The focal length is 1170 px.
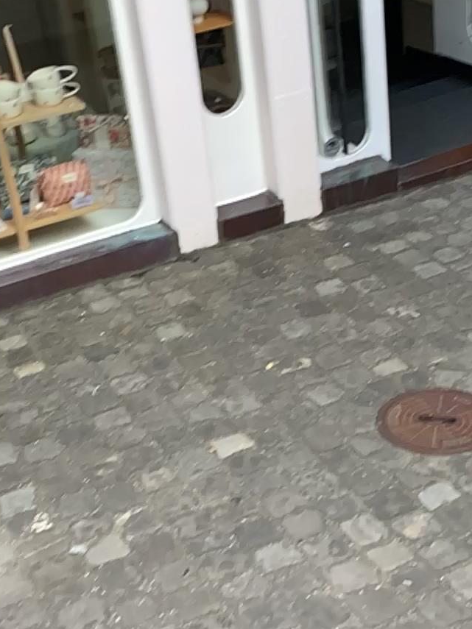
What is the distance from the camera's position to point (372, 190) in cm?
421

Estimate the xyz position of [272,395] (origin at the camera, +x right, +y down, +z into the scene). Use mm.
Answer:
(98, 213, 3112)

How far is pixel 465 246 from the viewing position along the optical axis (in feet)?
12.5

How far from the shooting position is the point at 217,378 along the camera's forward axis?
3215 mm

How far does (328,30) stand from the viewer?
157 inches

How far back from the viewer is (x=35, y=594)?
8.08ft

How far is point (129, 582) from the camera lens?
2.47m

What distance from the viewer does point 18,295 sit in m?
3.70

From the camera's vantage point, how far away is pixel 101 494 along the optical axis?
2770 mm

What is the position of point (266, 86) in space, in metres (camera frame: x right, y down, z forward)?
(0.10, -0.74, 3.80)

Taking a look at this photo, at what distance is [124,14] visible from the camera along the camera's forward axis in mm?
3498

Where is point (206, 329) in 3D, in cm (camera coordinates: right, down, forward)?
(-9, 4, 347)
